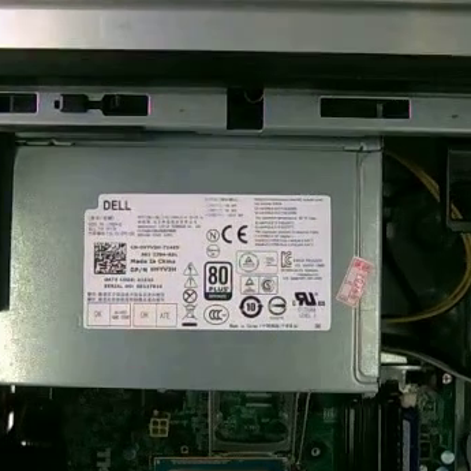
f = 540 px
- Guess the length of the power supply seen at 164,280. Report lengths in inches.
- 4.6 in.
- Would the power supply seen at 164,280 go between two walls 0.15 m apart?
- Yes.
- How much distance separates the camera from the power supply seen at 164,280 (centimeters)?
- 17.1 cm.
